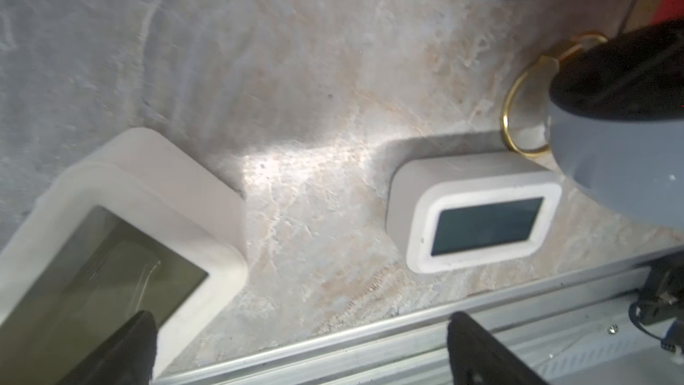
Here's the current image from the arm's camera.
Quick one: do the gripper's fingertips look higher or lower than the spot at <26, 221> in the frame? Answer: lower
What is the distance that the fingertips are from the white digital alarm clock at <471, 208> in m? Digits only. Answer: 0.102
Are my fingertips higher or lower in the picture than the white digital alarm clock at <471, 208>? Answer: lower
